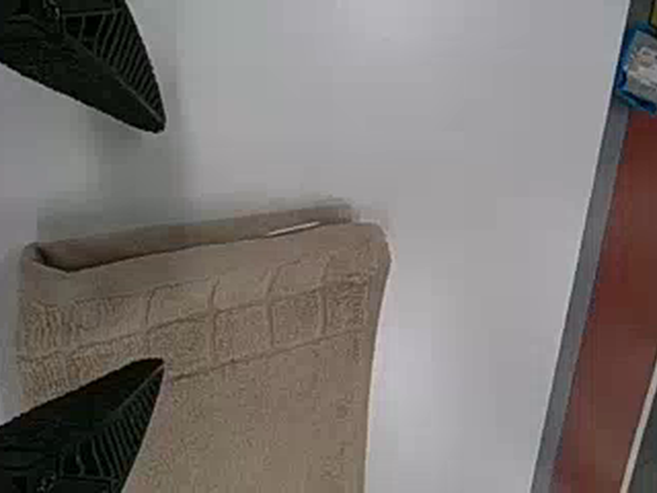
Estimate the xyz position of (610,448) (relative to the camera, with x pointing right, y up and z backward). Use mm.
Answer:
(1673, -1200, -2568)

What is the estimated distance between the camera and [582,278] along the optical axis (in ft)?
6.104

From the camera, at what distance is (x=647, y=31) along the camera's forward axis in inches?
59.51

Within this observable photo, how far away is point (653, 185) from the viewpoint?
1952 millimetres

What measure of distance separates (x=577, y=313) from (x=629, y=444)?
1.440 meters

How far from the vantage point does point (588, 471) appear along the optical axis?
249.7 cm

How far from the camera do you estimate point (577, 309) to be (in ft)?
6.292

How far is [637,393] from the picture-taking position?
2.529 metres

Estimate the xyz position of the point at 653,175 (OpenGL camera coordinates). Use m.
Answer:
(1.452, 0.316, -1.924)

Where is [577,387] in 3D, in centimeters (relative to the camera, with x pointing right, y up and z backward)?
(122.7, -69.2, -214.0)

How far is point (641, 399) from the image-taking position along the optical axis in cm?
257.7

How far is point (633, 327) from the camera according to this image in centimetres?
225.9

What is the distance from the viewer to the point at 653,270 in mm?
2187
